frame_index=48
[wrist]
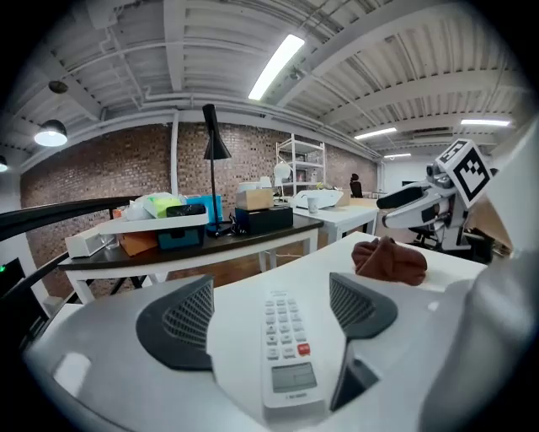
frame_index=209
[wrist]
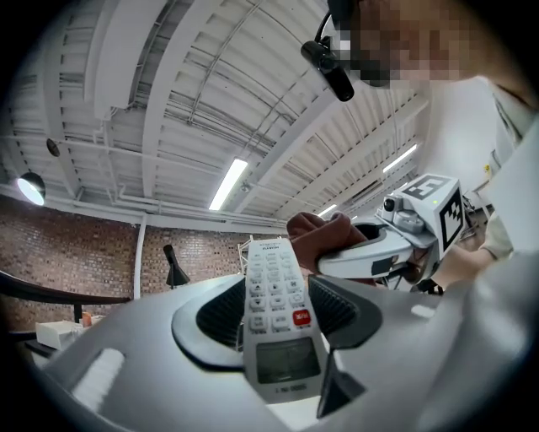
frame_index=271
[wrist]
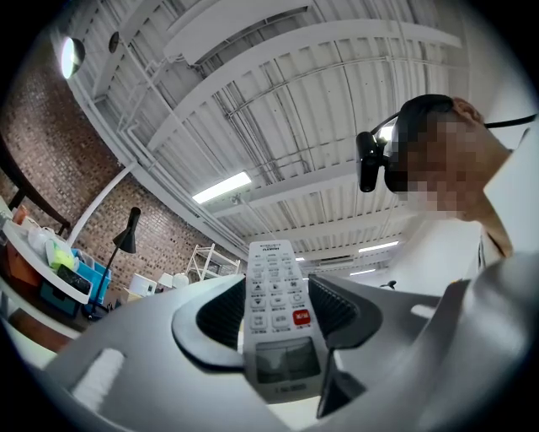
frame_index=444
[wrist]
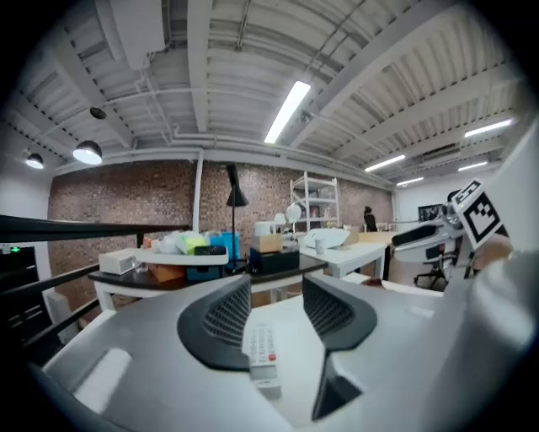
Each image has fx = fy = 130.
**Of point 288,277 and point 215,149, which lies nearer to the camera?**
Point 288,277.

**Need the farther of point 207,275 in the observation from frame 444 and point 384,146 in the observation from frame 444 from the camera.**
Point 384,146 in the observation from frame 444.

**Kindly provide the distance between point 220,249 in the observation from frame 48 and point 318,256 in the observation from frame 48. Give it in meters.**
0.29 metres.

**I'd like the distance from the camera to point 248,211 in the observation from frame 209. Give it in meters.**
3.69 metres.

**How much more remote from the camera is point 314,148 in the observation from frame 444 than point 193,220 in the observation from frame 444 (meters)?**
1.05 metres.

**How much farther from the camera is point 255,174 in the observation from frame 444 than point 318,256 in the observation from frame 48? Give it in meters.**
2.58 metres.

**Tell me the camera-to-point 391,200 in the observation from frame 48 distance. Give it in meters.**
0.16 metres.

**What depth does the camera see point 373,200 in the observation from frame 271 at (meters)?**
2.46 metres.

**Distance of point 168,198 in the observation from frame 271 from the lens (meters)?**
2.27 metres.

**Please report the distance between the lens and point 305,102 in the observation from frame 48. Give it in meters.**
2.35 metres.

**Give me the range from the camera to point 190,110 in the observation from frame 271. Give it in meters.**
1.31 metres.

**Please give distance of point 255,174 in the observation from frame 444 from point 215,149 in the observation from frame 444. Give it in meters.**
1.08 metres.

